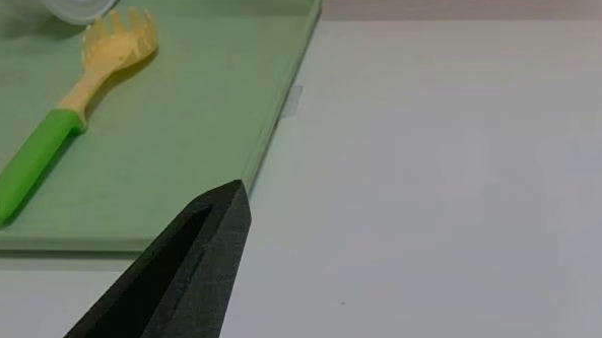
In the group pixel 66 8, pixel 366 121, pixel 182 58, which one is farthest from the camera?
pixel 66 8

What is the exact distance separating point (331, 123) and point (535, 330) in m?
0.162

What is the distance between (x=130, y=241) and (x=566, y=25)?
28.5 centimetres

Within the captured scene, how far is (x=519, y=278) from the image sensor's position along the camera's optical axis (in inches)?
9.43

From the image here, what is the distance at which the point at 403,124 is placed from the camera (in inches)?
13.14

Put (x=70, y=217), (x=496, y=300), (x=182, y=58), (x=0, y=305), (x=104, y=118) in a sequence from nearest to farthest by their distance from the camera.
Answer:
(x=496, y=300) < (x=0, y=305) < (x=70, y=217) < (x=104, y=118) < (x=182, y=58)

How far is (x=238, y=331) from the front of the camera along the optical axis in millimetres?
242

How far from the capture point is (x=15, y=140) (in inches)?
14.44

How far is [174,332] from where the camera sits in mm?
90

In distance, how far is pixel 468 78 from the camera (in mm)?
362

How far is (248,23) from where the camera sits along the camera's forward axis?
444 millimetres

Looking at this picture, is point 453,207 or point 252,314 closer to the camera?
point 252,314

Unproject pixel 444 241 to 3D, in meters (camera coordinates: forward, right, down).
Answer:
(0.263, 0.058, 0.029)

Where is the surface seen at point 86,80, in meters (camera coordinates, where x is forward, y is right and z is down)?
(0.381, -0.108, -0.045)

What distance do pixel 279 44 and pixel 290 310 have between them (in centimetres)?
21.2

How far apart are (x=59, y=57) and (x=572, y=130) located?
0.303 meters

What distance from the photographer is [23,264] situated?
291 millimetres

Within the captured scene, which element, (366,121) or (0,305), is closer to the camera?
(0,305)

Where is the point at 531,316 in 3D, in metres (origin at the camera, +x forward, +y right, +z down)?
(0.224, 0.083, 0.053)

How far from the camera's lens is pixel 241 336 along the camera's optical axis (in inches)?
9.48

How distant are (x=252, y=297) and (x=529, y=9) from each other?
28.2 cm

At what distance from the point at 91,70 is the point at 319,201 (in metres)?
0.165

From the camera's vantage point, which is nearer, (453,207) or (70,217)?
(453,207)
